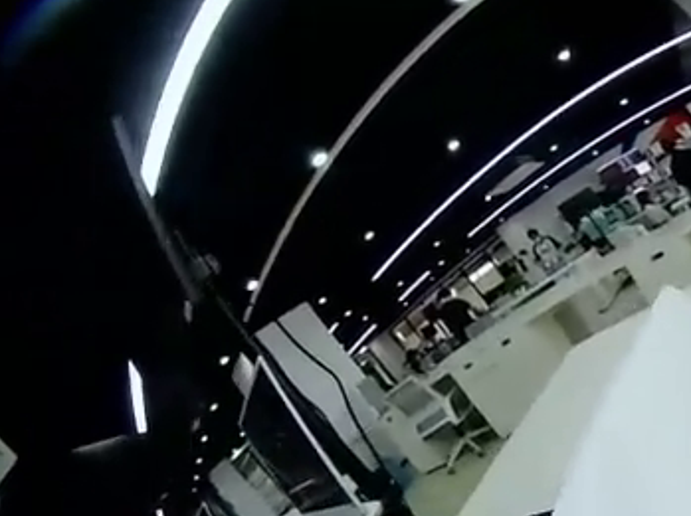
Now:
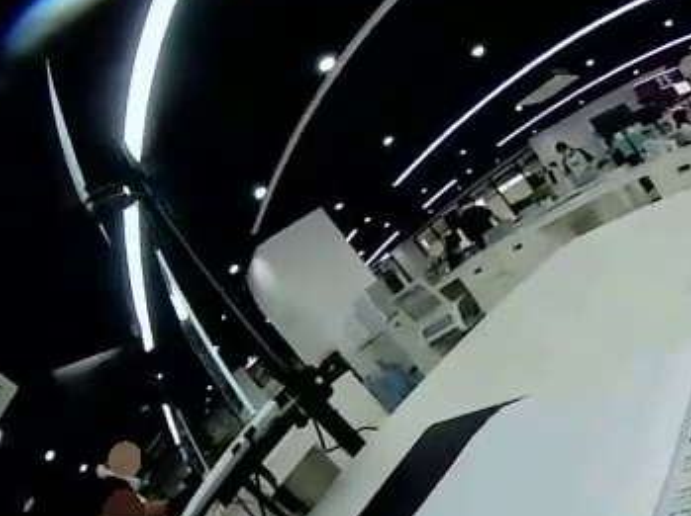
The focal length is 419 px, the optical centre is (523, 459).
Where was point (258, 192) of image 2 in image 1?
[250, 284]
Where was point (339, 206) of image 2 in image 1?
[323, 300]
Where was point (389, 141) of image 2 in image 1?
[369, 236]
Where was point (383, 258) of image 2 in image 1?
[361, 351]
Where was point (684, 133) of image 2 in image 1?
[649, 216]
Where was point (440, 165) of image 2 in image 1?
[415, 257]
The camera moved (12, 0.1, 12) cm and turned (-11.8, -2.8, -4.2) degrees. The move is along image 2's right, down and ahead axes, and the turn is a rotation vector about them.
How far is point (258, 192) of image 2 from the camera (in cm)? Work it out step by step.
Same point in image 1: (250, 284)
Lens distortion: too large to triangulate
Depth ≈ 278.2 cm
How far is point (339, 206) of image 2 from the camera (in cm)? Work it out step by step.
Same point in image 1: (323, 300)
Lens distortion: too large to triangulate
Depth ≈ 427.3 cm
